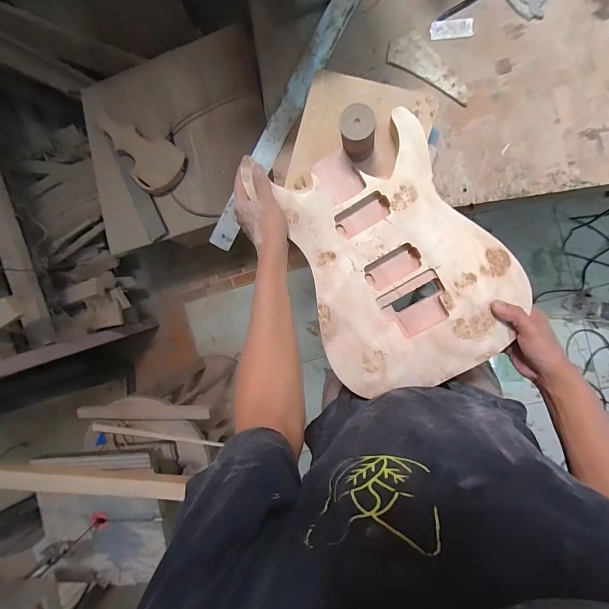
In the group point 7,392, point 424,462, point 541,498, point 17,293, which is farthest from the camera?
point 7,392

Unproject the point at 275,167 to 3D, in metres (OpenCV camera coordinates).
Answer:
(-0.058, -0.283, 0.656)

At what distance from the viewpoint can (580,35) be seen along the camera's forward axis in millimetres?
518

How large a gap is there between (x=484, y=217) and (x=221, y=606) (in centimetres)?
128.6

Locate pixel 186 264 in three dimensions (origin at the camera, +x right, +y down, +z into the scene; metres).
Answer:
(-0.544, -0.190, 1.526)

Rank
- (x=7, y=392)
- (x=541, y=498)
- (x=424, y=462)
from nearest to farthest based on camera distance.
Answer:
(x=541, y=498)
(x=424, y=462)
(x=7, y=392)

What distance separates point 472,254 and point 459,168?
24.0 centimetres

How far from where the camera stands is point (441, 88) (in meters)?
0.567

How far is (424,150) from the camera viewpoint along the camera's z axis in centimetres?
43.9

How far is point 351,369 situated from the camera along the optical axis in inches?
19.33

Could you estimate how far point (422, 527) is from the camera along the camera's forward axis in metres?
0.205

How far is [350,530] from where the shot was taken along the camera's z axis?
211 mm

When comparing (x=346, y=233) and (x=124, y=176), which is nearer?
(x=346, y=233)

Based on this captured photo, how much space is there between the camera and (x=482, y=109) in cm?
56.4

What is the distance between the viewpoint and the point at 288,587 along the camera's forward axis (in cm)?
18.7

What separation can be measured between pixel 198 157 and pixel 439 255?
3.091 feet

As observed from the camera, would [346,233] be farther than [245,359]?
Yes

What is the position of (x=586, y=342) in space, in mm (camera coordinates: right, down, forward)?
(1116, 147, 1217)

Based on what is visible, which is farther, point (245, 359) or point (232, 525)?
point (245, 359)

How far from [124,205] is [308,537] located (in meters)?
1.200

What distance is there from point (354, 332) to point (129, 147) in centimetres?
105.8

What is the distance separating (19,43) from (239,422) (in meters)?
1.419

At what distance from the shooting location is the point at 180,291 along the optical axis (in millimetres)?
1587
